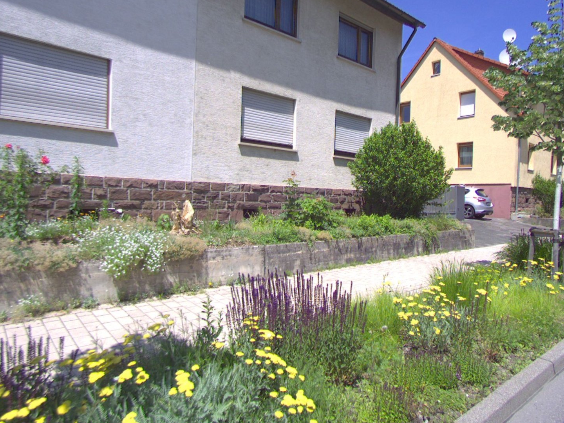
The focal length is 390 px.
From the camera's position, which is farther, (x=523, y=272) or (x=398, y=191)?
(x=398, y=191)

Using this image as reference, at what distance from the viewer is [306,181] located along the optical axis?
10.7 m

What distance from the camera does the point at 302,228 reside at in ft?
23.1

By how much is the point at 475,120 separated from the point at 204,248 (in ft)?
66.8

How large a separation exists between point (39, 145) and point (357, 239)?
19.6ft

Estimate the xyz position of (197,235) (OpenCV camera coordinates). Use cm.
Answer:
(-131, 37, 612)

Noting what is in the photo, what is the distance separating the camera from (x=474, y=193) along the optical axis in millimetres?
18102

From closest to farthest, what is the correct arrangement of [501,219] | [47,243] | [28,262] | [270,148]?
1. [28,262]
2. [47,243]
3. [270,148]
4. [501,219]

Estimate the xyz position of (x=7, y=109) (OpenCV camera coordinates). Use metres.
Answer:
(-4.51, -1.61, 6.43)

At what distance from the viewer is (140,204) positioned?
7739mm

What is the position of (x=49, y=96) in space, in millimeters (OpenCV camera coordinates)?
(-4050, -1930, 6775)

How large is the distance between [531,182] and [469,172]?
128 inches

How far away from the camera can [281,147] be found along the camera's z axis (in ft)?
32.6

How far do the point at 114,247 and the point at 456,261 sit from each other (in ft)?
22.8

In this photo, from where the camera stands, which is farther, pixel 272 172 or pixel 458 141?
pixel 458 141

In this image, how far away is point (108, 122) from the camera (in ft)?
24.3

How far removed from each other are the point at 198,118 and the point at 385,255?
4.99 meters

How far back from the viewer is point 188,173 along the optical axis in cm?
843

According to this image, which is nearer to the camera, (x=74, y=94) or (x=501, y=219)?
(x=74, y=94)

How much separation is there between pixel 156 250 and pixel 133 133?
3.55m

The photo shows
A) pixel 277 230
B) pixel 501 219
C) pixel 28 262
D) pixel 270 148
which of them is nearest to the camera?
pixel 28 262

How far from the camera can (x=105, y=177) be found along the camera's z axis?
24.0 ft

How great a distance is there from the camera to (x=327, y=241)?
7229mm
